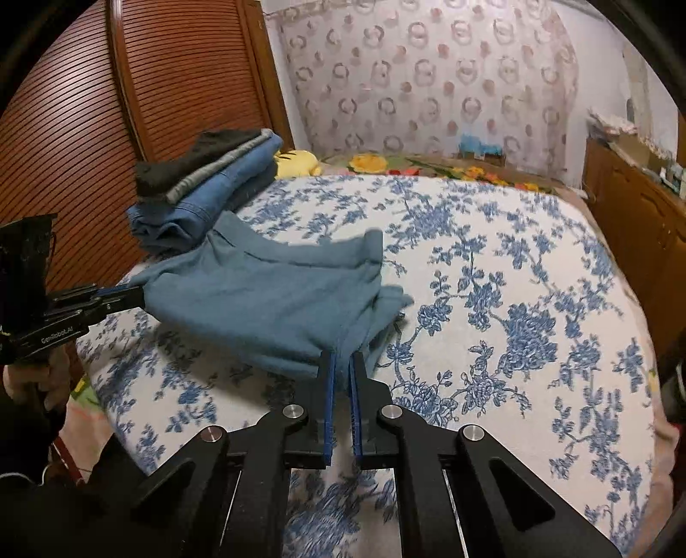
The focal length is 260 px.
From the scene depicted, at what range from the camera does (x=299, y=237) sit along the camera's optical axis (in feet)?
1.03

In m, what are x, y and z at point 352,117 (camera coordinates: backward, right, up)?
(-1.864, 0.123, 1.439)

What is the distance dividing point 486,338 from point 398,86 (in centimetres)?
213.6

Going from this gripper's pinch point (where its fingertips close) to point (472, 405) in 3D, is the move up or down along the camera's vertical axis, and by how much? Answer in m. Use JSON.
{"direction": "down", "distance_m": 0.027}

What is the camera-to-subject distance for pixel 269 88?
109.4cm

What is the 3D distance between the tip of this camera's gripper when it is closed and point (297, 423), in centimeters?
5.3

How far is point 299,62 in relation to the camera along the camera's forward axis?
161.1cm

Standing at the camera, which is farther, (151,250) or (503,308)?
(151,250)

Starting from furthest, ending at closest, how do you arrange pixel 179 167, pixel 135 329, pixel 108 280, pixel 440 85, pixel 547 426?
1. pixel 440 85
2. pixel 108 280
3. pixel 179 167
4. pixel 135 329
5. pixel 547 426

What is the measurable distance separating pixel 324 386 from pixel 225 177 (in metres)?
0.39

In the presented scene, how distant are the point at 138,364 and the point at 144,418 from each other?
66mm

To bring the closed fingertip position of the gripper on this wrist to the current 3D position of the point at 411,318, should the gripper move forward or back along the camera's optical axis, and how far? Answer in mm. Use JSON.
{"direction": "forward", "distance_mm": 69}

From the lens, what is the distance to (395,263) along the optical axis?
248mm

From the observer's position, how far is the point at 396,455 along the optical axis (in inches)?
2.74

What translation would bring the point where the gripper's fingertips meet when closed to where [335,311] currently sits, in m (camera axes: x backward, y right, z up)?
(-0.037, -0.002, 0.028)

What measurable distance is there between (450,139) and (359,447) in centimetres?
222.3

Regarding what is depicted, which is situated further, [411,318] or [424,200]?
[424,200]

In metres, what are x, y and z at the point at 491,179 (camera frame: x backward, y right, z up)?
(-1.087, 0.746, 0.573)

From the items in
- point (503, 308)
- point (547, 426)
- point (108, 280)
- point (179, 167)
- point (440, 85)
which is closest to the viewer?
point (547, 426)

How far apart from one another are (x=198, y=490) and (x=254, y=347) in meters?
0.11

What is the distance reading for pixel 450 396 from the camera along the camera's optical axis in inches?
5.87

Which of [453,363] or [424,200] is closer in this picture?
[453,363]

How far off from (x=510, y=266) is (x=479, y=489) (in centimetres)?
22.3

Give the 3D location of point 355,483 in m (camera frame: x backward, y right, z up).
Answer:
(-0.124, 0.010, -0.099)

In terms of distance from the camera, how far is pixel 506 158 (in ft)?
5.19

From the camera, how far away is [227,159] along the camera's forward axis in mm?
374

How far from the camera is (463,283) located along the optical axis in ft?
0.70
